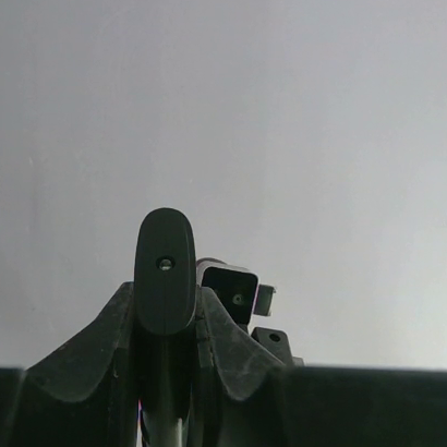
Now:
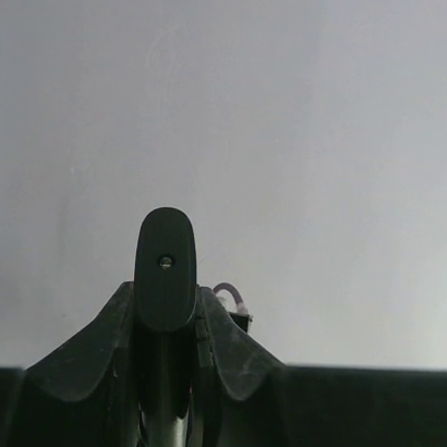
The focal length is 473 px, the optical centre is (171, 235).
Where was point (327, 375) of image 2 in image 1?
on the gripper
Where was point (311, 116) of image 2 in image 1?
[266, 91]
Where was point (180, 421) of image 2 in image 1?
moved
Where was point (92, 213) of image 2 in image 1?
[53, 203]
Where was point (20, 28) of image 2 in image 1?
out of view
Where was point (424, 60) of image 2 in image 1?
[374, 29]
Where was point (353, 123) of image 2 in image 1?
[308, 96]
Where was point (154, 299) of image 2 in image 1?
on the gripper
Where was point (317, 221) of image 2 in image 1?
[280, 196]
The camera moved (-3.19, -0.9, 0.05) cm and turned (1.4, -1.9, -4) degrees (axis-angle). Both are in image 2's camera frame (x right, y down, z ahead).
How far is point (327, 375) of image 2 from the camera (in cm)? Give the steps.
Same point in image 1: it moves with the camera, so can't triangulate
Depth ≈ 3.4 cm
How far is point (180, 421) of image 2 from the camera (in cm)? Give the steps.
Same point in image 1: it moved, so can't triangulate
Depth ≈ 12.2 cm
